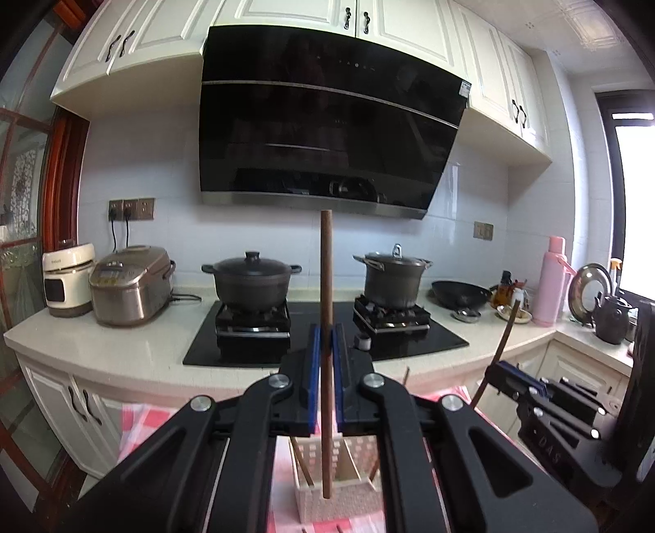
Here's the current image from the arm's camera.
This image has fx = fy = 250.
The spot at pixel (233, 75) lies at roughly 54.6 centimetres from the camera.
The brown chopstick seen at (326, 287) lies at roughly 12.1 centimetres from the camera.
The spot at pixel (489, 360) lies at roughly 60.9 centimetres from the camera.
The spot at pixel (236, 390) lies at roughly 44.3 centimetres from the camera.
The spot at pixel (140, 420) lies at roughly 37.0 centimetres from the camera.
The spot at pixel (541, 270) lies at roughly 81.7 centimetres from the camera.
